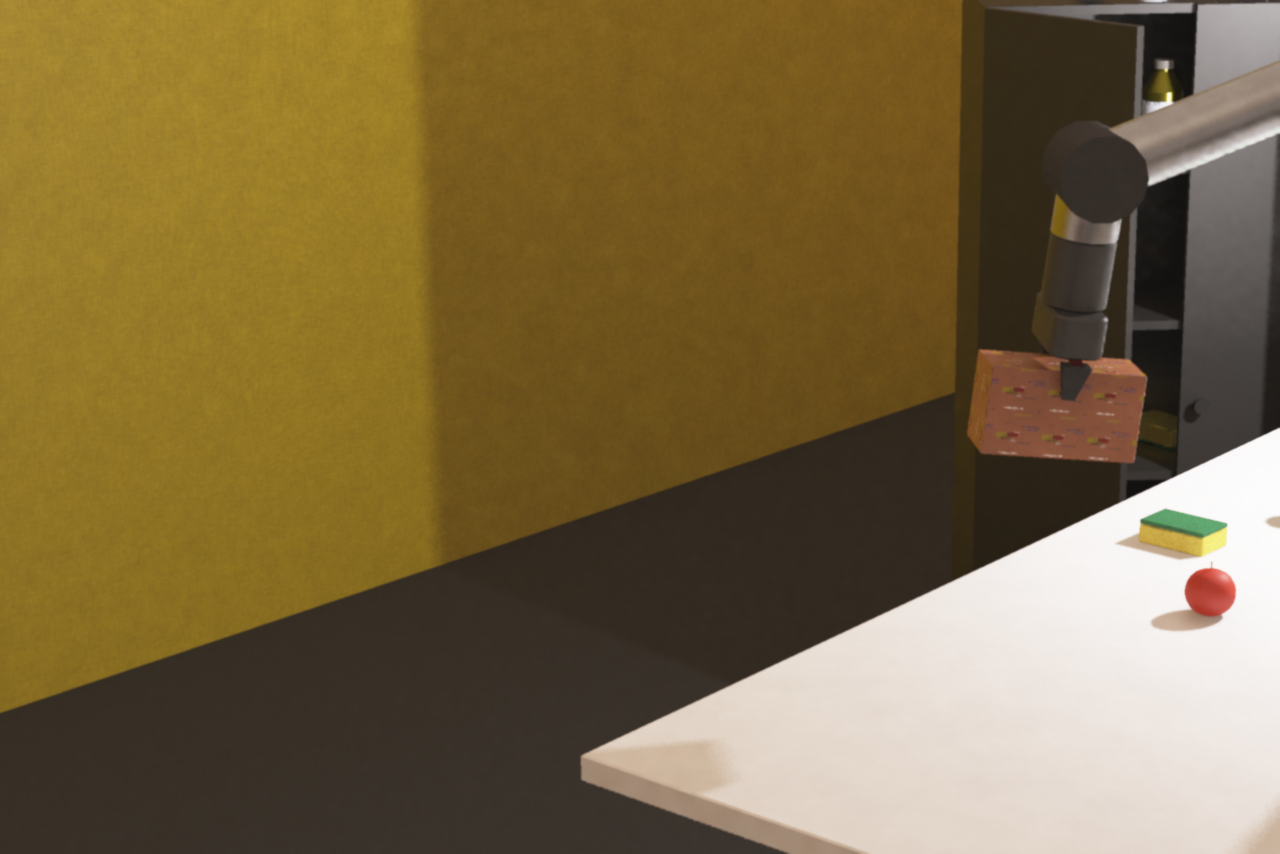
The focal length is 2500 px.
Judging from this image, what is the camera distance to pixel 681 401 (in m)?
5.84

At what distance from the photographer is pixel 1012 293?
4.00m

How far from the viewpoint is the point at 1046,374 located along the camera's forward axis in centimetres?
270.6

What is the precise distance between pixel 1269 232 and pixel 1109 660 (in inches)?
56.73

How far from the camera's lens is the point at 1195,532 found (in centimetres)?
313.3

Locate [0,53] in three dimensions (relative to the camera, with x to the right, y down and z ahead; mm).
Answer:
(-1117, -652, 4368)

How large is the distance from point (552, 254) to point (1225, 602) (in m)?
2.74

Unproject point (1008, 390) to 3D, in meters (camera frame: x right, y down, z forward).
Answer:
(0.399, -0.040, 2.707)

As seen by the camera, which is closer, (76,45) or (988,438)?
(988,438)

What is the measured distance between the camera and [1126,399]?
8.932 ft

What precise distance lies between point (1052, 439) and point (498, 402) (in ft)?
9.13

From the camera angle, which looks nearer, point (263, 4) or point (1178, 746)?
point (1178, 746)

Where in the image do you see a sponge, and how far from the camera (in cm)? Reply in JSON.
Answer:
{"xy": [1183, 532], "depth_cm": 314.5}

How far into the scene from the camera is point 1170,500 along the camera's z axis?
3.36 m

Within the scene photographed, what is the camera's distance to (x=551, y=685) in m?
4.70

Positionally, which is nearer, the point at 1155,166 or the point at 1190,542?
the point at 1155,166

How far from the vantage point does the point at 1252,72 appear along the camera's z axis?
8.687 feet

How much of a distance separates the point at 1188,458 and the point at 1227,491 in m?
0.76
